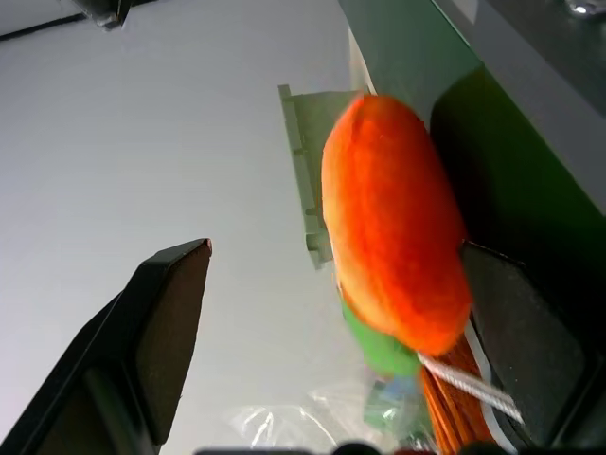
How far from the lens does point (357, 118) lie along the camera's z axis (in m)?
0.122

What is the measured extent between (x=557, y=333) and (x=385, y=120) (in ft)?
0.259

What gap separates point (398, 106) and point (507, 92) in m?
0.045

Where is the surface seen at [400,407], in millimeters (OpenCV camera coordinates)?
(82, 152, 314)

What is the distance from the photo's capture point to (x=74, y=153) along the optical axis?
31.43 inches

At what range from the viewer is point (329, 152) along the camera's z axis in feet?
0.421

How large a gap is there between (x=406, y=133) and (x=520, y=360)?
2.86 inches

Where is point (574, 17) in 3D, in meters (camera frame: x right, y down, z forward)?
(0.055, -0.043, 0.075)

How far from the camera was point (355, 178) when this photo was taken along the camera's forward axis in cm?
11.4

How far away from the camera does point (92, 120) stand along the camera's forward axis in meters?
0.815

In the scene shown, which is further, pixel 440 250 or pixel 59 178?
pixel 59 178

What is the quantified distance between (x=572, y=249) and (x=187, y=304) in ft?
0.272

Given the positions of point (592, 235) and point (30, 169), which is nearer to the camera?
point (592, 235)

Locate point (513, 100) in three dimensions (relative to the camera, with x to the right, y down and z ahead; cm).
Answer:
(4.7, -2.9, 8.3)

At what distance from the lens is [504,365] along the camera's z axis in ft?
0.270

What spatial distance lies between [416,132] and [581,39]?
5.3 cm

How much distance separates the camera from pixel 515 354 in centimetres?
7.7

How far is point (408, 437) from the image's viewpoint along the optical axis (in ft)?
0.949

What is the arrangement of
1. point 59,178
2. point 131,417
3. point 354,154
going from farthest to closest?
point 59,178 > point 354,154 > point 131,417

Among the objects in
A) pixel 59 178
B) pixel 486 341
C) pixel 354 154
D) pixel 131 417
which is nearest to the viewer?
pixel 131 417

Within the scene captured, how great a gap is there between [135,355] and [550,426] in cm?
7.5

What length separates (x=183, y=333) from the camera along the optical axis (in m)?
0.079

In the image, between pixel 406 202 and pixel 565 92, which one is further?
pixel 406 202
